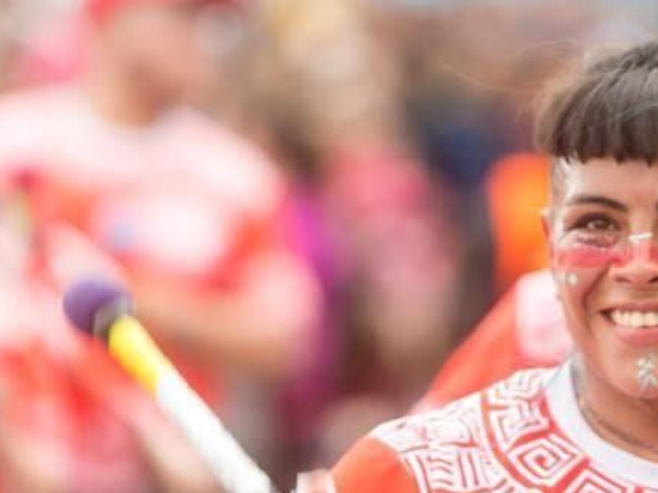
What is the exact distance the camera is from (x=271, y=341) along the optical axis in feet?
41.6

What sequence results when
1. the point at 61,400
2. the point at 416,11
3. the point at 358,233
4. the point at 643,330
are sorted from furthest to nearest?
1. the point at 416,11
2. the point at 358,233
3. the point at 61,400
4. the point at 643,330

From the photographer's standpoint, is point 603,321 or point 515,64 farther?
point 515,64

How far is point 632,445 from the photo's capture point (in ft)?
18.4

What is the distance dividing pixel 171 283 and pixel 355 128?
692 cm

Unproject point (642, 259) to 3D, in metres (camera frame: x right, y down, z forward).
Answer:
(0.33, 0.01, 5.49)

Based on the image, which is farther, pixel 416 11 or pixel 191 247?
pixel 416 11

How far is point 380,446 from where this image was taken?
18.1ft

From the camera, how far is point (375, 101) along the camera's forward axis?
66.3ft

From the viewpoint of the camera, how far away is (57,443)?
1142 centimetres

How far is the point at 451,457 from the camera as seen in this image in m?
5.54

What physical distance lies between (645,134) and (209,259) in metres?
7.46

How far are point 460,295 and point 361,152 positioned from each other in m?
0.69

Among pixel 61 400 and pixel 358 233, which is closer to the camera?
pixel 61 400

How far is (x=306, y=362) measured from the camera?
17335 millimetres

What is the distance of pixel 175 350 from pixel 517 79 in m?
7.76

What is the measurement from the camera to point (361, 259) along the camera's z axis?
1906cm

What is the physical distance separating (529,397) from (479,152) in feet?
51.4

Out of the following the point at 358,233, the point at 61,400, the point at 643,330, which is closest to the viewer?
the point at 643,330

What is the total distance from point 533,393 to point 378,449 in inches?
12.7

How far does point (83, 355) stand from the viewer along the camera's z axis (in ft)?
39.0

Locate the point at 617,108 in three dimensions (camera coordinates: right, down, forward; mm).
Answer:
(309, -148, 5538)

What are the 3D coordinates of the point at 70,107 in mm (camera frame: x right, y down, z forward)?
(-656, -354, 13190)
